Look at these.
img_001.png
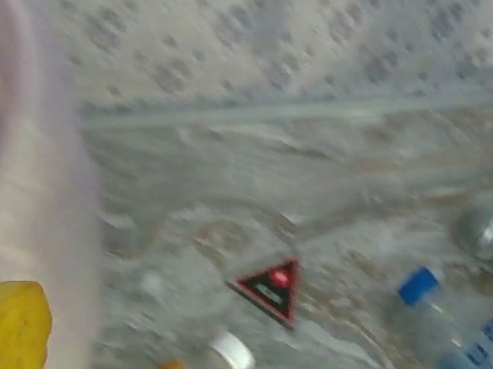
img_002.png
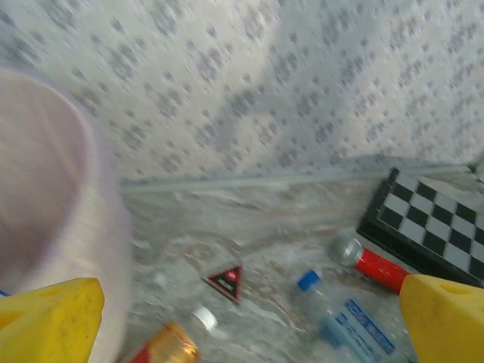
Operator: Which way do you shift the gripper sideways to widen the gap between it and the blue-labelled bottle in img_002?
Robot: Left
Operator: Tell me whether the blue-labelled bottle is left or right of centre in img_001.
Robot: Right
